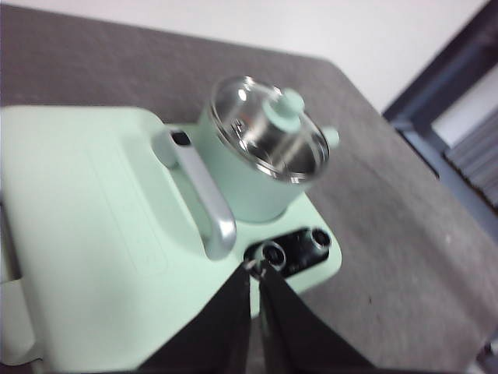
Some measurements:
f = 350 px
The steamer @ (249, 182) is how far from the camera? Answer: In this image, the depth of the steamer @ (249, 182) is roughly 363 millimeters.
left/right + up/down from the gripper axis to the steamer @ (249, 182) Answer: To center the steamer @ (249, 182) on the tool axis, the gripper moves 7 millimeters to the left and 51 millimeters down.
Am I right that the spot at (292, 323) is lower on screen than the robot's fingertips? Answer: Yes.
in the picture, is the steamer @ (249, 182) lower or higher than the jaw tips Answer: In the picture, the steamer @ (249, 182) appears higher than the jaw tips.
